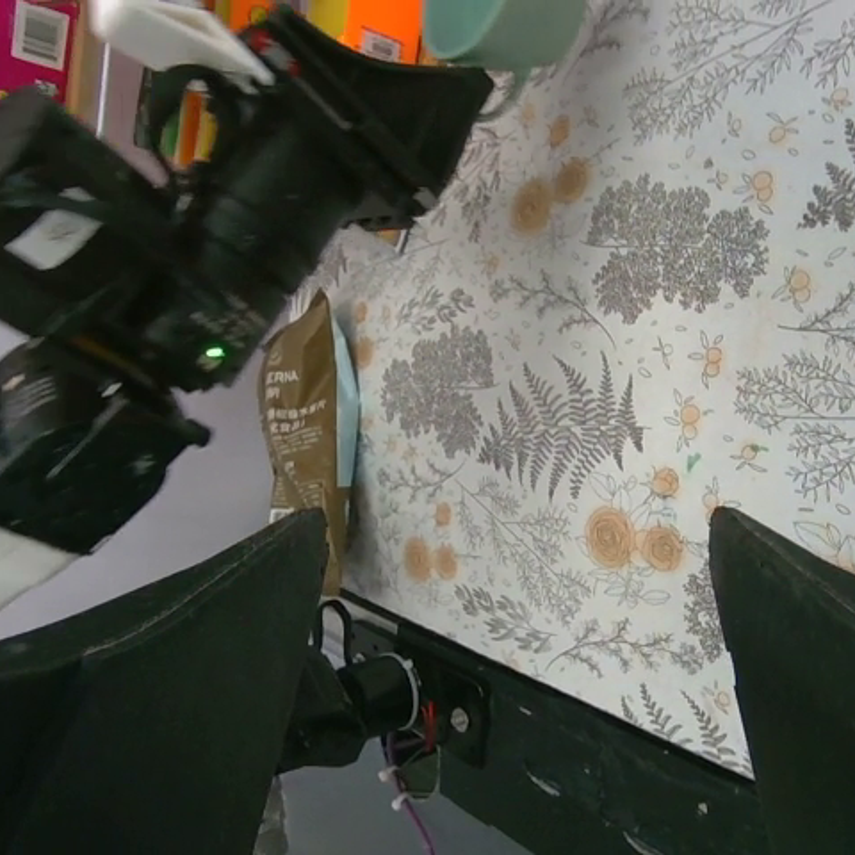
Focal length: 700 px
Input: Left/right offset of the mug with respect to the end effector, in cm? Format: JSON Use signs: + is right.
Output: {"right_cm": -0.3}
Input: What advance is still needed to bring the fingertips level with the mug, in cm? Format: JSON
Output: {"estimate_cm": 28.7}
